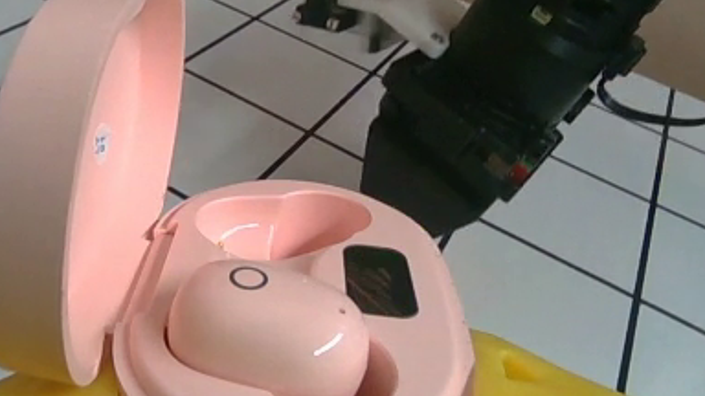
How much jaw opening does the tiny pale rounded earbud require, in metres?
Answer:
~0.013 meters.
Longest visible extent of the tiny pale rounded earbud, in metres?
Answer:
~0.020 meters.
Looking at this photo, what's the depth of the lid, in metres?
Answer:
~0.059 meters.
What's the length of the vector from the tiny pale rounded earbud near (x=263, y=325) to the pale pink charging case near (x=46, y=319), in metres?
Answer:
~0.021 meters.
